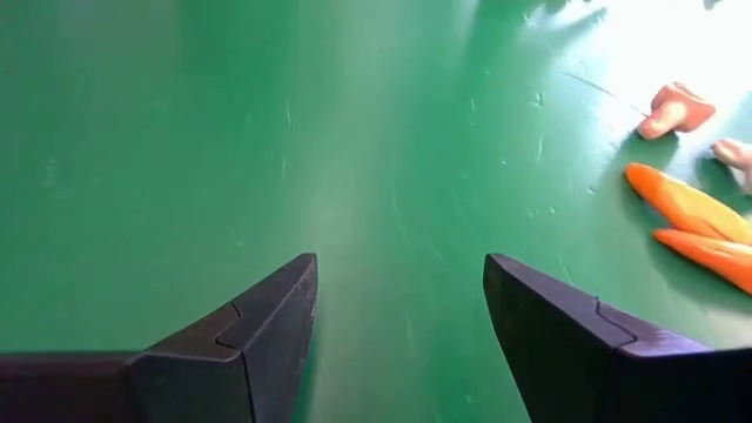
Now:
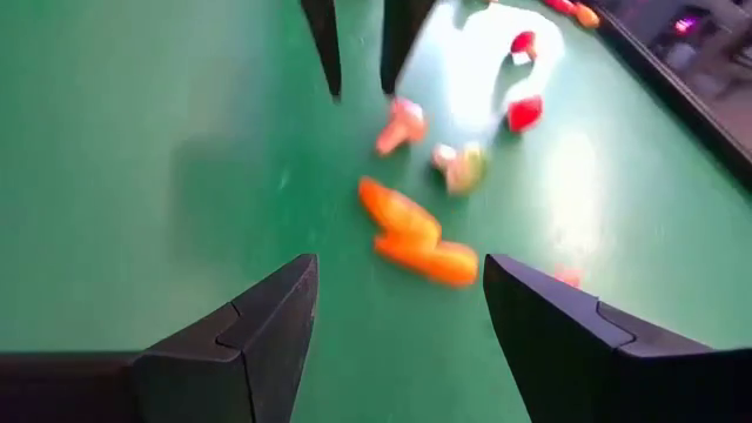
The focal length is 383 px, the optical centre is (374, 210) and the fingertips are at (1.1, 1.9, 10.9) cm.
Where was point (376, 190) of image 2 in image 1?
[656, 175]
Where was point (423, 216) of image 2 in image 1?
[726, 212]
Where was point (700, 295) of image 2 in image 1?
out of view
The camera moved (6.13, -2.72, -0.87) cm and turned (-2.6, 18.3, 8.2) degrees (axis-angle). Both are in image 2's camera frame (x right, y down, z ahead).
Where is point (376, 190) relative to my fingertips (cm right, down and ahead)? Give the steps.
In image 1: (656, 175)
Lens distortion: small
Corrected for the turn = (656, 175) rotated by (2.6, -18.3, -8.2) degrees = (493, 138)
Disparity in x = 493 − 376 = 117 px
Pixels from centre = 493 − 374 = 119 px
Depth = (focal length × move right − pixels from centre × move ahead) / disparity = (383 × 6.13 − 119 × (-0.87)) / 117 = (2347.79 − (-103.53)) / 117 = 2451.32 / 117 = 21.0 cm
Right of the camera = (x − centre x) × depth / focal length = (376 − 374) × 21.0 / 383 = 0.1 cm
Down from the camera = (y − centre y) × depth / focal length = (190 − 210) × 21.0 / 383 = -1.1 cm
From the fingertips = (right, down, depth) − fingertips = (0.1, -1.1, 21.0) − (1.1, 1.9, 10.9) = (-1.0, -3.0, 10.1) cm
Between the fingers? no
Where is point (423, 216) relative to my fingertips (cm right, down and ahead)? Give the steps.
In image 1: (726, 212)
Lens distortion: small
Corrected for the turn = (726, 212) rotated by (2.6, -18.3, -8.2) degrees = (544, 163)
Disparity in x = 544 − 423 = 121 px
Pixels from centre = 544 − 374 = 170 px
Depth = (focal length × move right − pixels from centre × move ahead) / disparity = (383 × 6.13 − 170 × (-0.87)) / 121 = (2347.79 − (-147.9)) / 121 = 2495.69 / 121 = 20.6 cm
Right of the camera = (x − centre x) × depth / focal length = (423 − 374) × 20.6 / 383 = 2.6 cm
Down from the camera = (y − centre y) × depth / focal length = (216 − 210) × 20.6 / 383 = 0.3 cm
From the fingertips = (right, down, depth) − fingertips = (2.6, 0.3, 20.6) − (1.1, 1.9, 10.9) = (1.5, -1.6, 9.7) cm
Between the fingers? no
